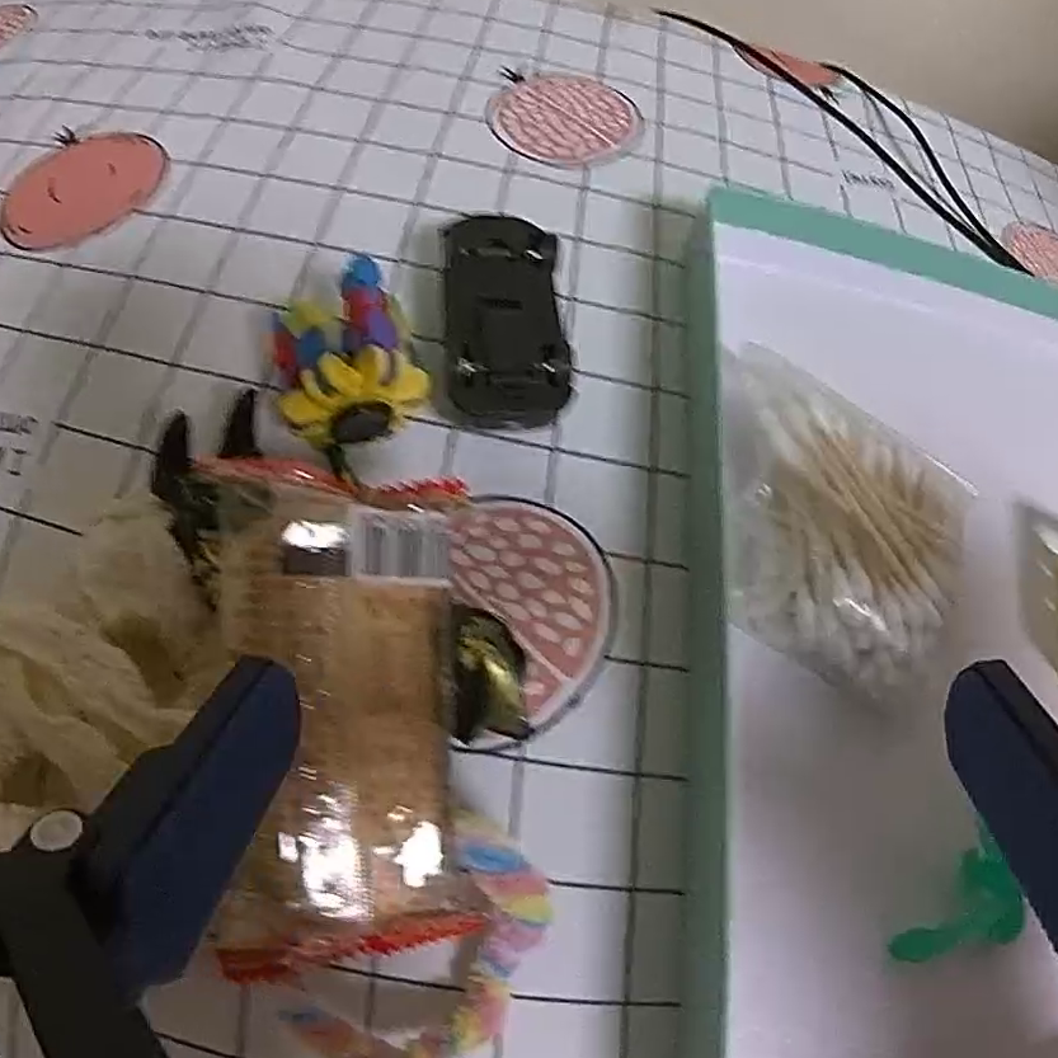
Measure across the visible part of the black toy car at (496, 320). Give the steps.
True span ≈ 3.2 cm
Endpoints: (445, 320), (559, 320)
Apparent span = 559 - 445 = 114 px
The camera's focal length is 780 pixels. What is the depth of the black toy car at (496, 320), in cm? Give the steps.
Depth = focal length * true span / apparent span = 780 * 3.2 / 114 = 21.9 cm
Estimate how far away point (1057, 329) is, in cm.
29.9
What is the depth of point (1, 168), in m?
0.220
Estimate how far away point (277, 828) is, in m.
0.112
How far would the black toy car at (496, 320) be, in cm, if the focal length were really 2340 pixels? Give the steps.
Depth = focal length * true span / apparent span = 2340 * 3.2 / 114 = 65.7 cm
